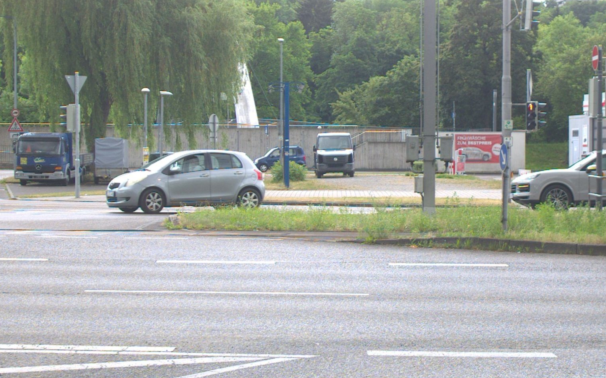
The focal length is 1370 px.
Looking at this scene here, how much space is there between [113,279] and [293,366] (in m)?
6.18

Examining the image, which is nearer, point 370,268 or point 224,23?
point 370,268

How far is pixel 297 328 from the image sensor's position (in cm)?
1230

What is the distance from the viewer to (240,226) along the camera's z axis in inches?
976

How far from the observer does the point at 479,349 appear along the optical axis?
11306mm

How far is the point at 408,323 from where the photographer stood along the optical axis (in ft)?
41.2

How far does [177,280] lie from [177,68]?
53685 mm

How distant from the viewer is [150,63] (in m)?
68.4

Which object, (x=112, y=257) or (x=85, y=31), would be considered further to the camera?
(x=85, y=31)

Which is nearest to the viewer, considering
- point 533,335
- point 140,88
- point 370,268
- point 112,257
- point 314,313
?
point 533,335

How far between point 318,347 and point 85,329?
2257 millimetres

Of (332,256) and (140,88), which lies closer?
(332,256)

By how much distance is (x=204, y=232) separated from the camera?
935 inches

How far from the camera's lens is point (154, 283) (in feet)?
51.7

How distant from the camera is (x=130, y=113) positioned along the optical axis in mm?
76954

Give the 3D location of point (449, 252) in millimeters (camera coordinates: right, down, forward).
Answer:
(2107, 915, 19736)

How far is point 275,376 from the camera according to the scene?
9678 mm

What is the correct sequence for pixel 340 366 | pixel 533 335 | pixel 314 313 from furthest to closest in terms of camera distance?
pixel 314 313 > pixel 533 335 > pixel 340 366

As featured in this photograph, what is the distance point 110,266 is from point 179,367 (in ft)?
26.1

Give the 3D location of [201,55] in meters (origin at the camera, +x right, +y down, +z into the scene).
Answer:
(-5.19, -6.74, 69.57)

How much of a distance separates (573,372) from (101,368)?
3.49m

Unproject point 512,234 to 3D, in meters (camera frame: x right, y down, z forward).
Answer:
(3.09, 0.68, 20.18)

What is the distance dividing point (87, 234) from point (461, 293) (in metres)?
8.94
